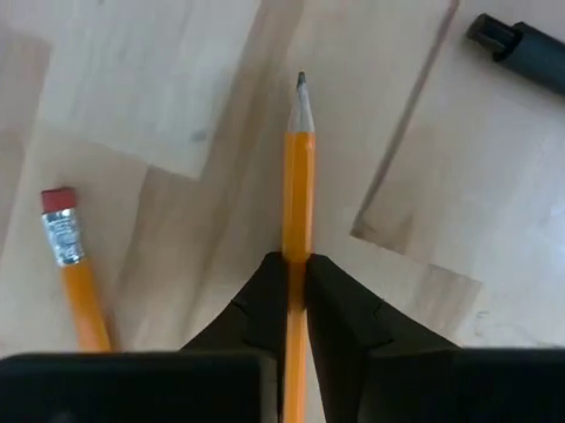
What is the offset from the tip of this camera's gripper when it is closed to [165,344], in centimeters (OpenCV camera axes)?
(-4.0, 2.1, 0.1)

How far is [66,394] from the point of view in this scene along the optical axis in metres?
0.035

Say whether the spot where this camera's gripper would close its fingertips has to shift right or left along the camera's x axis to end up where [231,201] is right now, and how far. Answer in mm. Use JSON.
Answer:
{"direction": "left", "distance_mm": 20}

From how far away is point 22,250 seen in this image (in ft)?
0.330

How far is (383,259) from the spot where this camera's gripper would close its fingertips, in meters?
0.023

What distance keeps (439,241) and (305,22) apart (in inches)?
2.72

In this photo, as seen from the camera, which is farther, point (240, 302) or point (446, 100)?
point (446, 100)

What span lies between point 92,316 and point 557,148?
0.445 feet

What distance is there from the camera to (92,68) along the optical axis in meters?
0.091

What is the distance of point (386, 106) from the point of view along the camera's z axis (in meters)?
0.100

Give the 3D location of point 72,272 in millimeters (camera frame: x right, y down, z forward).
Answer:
(-56, 16, 100)

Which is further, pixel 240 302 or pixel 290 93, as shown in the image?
pixel 290 93

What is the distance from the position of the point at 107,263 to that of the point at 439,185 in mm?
93

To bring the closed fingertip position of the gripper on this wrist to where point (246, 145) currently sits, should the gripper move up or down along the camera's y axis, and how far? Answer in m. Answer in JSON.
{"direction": "up", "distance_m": 0.035}

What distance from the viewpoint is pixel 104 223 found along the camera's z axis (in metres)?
0.101

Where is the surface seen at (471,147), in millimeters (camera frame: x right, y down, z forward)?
(51, -17, 105)

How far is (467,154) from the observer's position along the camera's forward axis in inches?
4.13

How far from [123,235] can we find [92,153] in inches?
0.90

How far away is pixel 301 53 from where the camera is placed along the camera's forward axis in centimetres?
9.5

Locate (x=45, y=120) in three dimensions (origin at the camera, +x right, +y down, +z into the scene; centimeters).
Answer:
(-6.0, -2.3, 9.3)

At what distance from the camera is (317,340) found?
3.43 inches

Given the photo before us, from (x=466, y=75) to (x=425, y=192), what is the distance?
1.24 inches

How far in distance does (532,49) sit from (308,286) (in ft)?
0.255

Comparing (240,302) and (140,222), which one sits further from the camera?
(140,222)

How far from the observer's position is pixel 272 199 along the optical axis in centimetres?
10.3
